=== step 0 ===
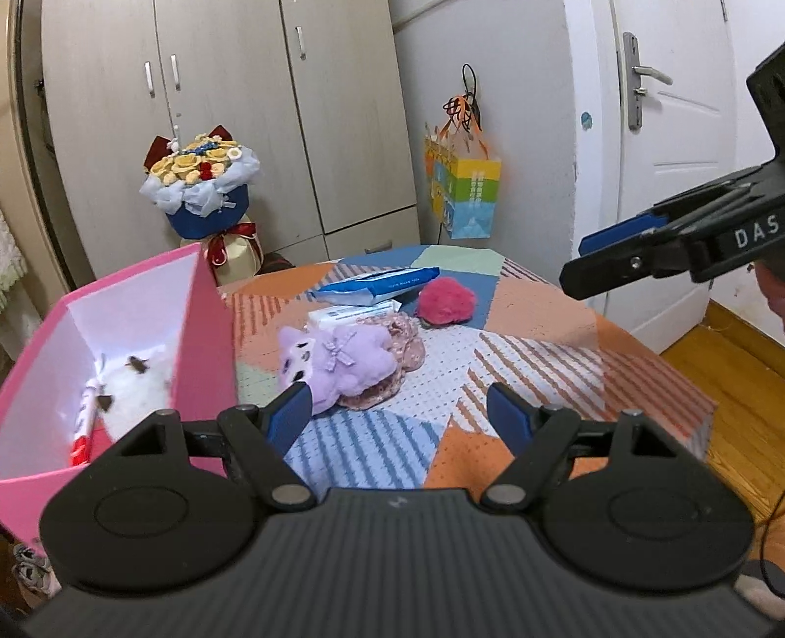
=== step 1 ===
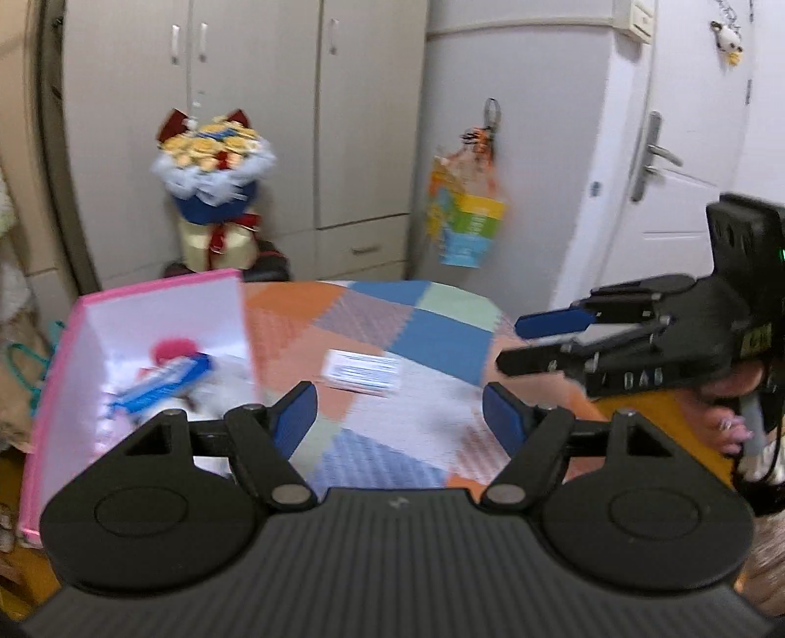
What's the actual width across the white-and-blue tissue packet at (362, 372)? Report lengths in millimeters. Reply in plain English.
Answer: The white-and-blue tissue packet at (362, 372): about 44 mm.
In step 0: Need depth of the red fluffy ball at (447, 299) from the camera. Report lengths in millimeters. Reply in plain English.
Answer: Roughly 352 mm from the viewpoint.
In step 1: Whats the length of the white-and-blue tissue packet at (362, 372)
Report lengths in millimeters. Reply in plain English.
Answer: 86 mm.
